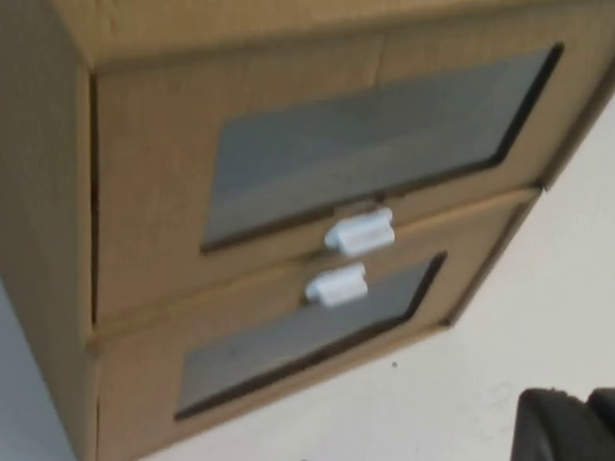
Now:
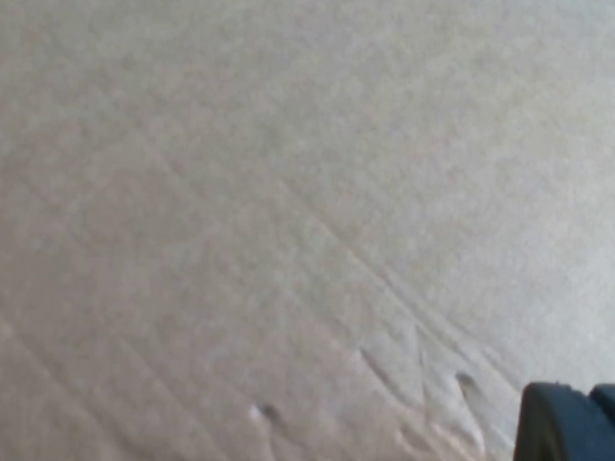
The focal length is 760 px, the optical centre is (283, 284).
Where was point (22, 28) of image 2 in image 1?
out of view
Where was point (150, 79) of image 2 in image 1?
out of view
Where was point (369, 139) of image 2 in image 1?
out of view
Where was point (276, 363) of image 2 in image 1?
out of view
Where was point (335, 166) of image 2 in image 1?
out of view
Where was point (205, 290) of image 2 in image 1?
out of view
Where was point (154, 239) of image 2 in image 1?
out of view
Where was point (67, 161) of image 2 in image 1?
out of view
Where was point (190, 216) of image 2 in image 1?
out of view
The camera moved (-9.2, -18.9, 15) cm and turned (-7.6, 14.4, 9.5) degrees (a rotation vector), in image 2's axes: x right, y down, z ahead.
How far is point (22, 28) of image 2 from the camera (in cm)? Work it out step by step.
Same point in image 1: out of view, so can't triangulate
Depth by eye ≈ 14.3 cm
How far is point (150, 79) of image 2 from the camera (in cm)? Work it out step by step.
Same point in image 1: out of view, so can't triangulate
Depth by eye ≈ 14.7 cm
